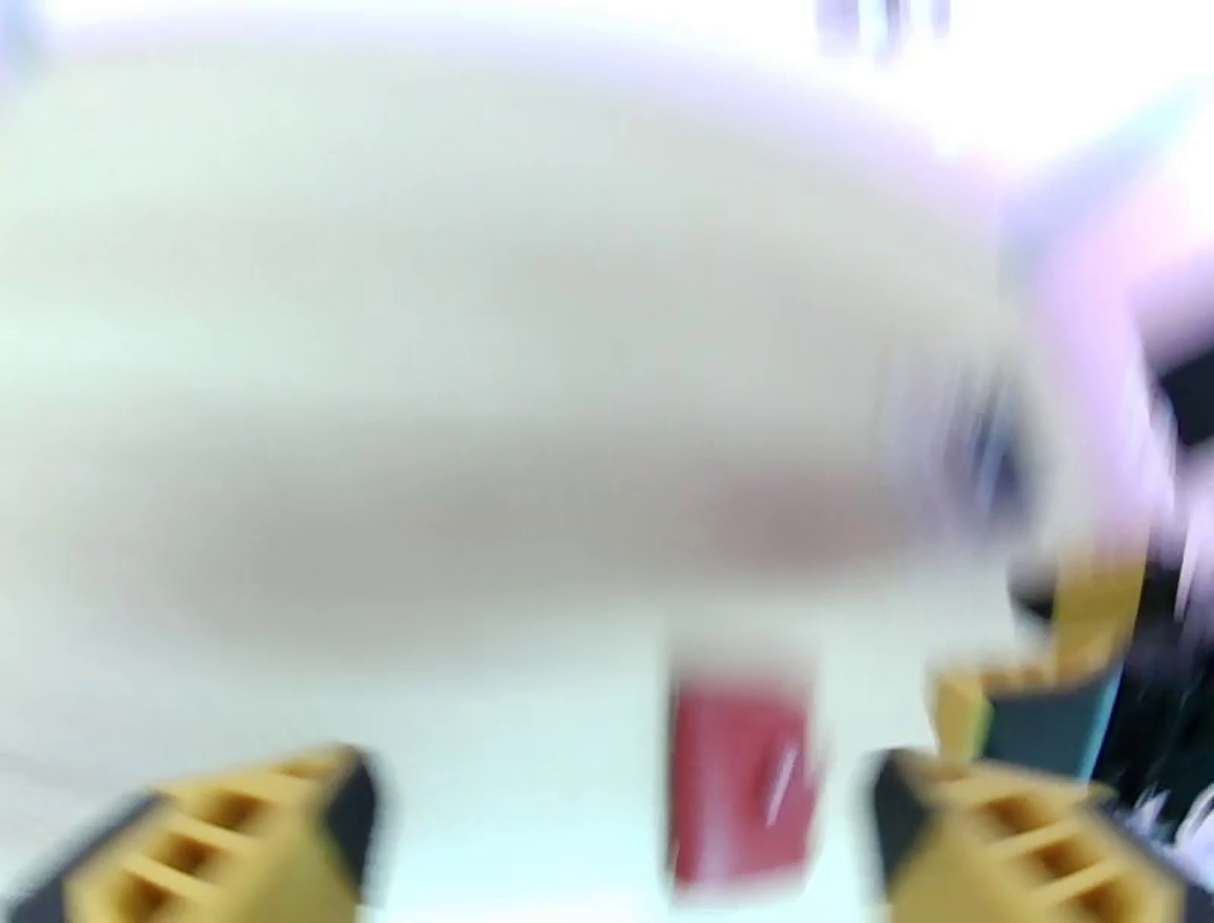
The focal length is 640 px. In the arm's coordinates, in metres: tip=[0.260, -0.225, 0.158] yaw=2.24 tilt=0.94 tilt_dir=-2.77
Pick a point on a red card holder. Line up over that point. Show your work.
Red card holder: pixel (744, 767)
Going straight down, the gripper lands at: (452, 746)
Offset right in the picture ≈ 0.131 m
Offset up in the picture ≈ -0.009 m
Picture right, in the arm's axes = (cos(yaw), sin(yaw)) = (cos(2.24), sin(2.24)) = (-0.620, 0.784)
Picture up, in the arm's axes = (-sin(yaw), cos(yaw)) = (-0.784, -0.620)
Move = offset right · picture right + offset up · picture up = 0.131 · (-0.620, 0.784) + (-0.009) · (-0.784, -0.620) = (-0.074, 0.108) m
Target = tip + move = (0.260, -0.225) + (-0.074, 0.108) = (0.186, -0.117) m
Distance to move = √((-0.074)² + 0.108²) = 0.131 m
Lined up before the move (within 0.02 m)? 0.131 ≥ 0.02, so no
